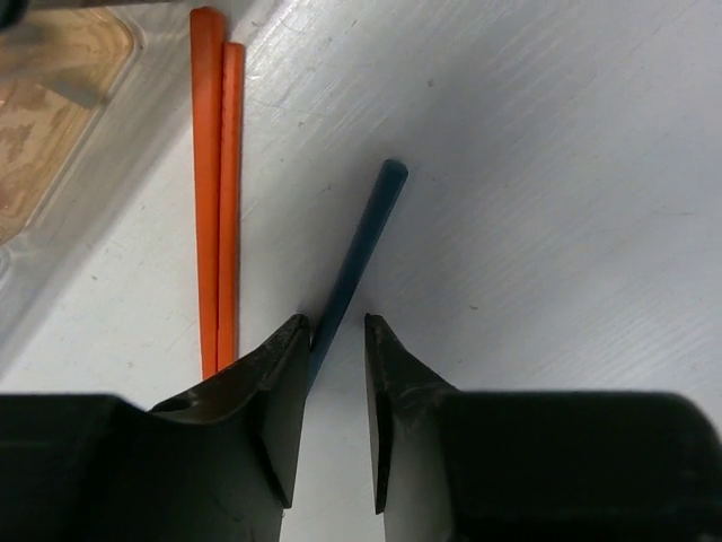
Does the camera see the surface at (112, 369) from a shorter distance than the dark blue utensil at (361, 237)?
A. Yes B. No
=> B
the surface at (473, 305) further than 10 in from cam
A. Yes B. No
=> B
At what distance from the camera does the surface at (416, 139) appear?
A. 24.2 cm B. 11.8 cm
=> B
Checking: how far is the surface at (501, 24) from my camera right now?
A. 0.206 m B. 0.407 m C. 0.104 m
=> C
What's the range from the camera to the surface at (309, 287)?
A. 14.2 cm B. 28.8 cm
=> A
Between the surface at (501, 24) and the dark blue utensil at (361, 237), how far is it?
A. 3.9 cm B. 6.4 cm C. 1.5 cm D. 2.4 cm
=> B
